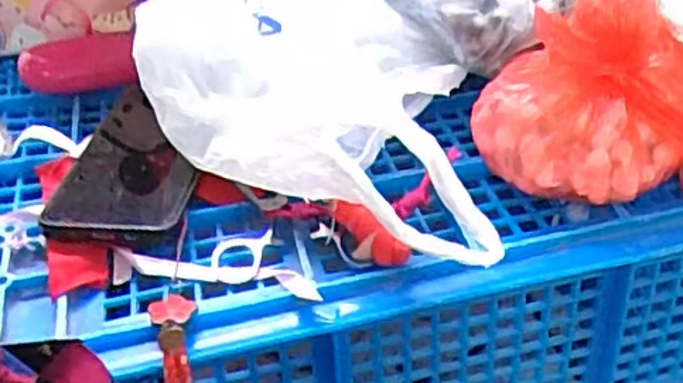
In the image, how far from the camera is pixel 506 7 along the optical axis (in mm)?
525

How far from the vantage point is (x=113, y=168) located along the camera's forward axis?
2.275ft

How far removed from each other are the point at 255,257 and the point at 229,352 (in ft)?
0.190

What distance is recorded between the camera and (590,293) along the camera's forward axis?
0.461 m

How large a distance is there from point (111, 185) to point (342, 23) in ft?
0.879

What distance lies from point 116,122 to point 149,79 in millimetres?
188

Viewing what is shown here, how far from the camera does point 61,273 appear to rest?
435 mm

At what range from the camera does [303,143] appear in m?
0.448

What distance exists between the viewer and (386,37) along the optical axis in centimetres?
57.7

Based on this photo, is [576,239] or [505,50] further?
[505,50]

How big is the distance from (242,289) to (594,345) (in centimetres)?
22.5

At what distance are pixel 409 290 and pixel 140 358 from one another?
14.1 centimetres

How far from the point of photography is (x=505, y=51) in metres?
0.519

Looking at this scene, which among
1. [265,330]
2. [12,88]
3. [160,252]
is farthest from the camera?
[12,88]

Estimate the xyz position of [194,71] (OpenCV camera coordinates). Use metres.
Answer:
(-0.095, -0.078, 0.517)

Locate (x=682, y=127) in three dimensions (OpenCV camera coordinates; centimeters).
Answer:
(19.8, -3.7, 44.8)

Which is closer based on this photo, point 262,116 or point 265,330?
point 265,330

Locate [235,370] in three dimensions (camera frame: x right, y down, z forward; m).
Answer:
(-0.057, 0.097, 0.432)

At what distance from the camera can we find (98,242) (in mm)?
453

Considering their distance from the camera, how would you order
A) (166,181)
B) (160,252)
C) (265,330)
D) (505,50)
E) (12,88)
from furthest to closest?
(166,181) > (12,88) > (505,50) > (160,252) > (265,330)

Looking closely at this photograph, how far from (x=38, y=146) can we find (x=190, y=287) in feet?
0.565

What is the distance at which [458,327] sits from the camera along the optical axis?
45.3 centimetres

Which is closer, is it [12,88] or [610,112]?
[610,112]
